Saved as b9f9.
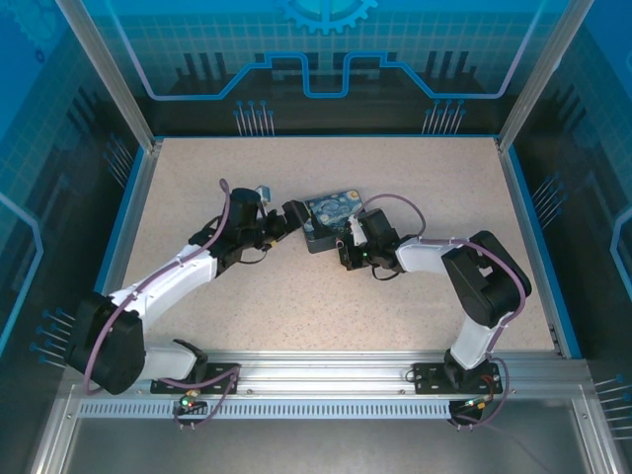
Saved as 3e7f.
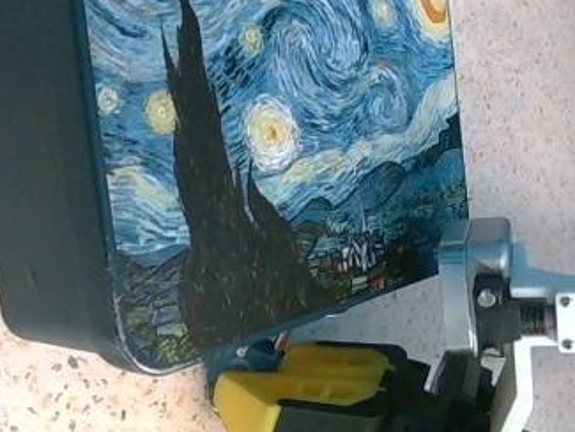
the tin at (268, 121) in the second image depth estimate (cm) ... 21.1
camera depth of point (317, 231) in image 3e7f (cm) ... 22.5
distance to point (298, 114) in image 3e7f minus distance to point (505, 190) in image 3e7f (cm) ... -25.5
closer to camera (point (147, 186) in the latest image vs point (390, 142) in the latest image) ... point (147, 186) in the latest image
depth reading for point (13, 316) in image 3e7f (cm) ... 21.9
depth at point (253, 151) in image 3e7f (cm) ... 20.6
